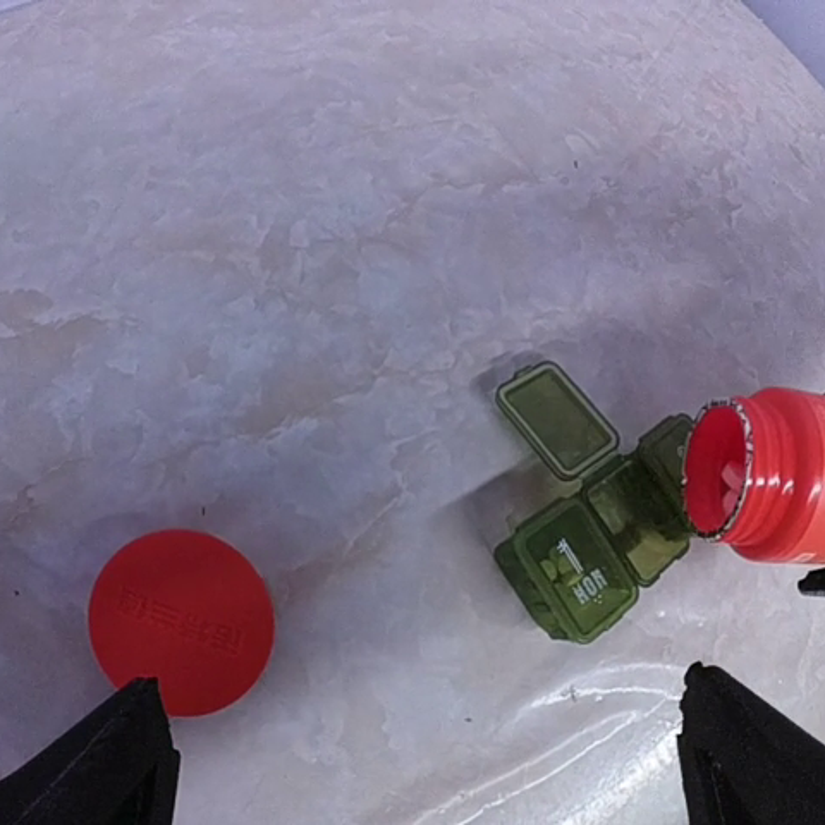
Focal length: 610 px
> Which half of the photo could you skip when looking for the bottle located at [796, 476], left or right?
left
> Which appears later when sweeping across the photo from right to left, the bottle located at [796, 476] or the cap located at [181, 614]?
the cap
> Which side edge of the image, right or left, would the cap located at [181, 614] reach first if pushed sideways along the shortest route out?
left
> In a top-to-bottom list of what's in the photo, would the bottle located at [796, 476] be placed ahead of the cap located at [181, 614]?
yes
